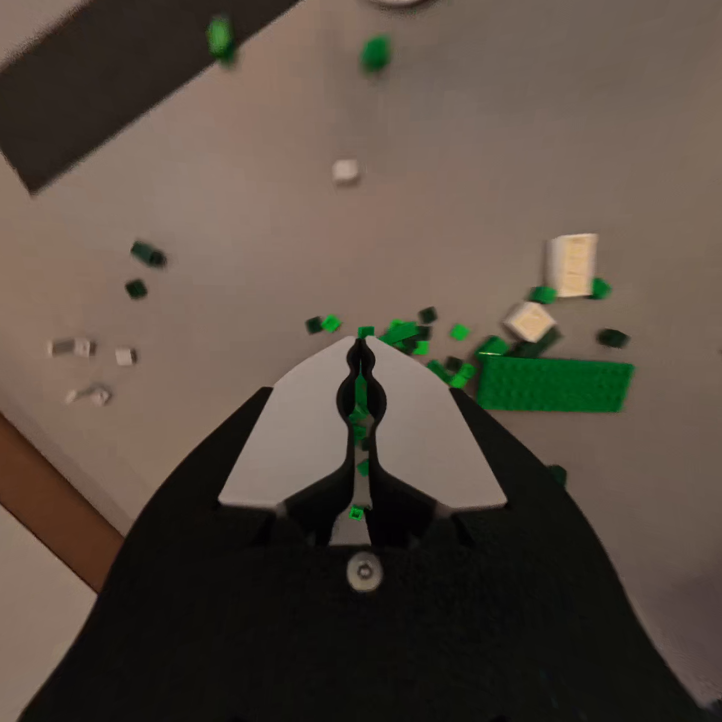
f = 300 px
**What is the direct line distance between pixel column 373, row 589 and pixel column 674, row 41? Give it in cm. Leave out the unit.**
27.3

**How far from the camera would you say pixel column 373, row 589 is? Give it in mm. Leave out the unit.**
48

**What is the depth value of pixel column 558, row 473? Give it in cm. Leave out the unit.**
19.6

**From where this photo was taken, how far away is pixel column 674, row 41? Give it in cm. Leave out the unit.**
15.3

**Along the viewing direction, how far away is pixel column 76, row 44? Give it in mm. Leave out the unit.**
141

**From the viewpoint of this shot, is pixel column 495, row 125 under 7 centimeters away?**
no

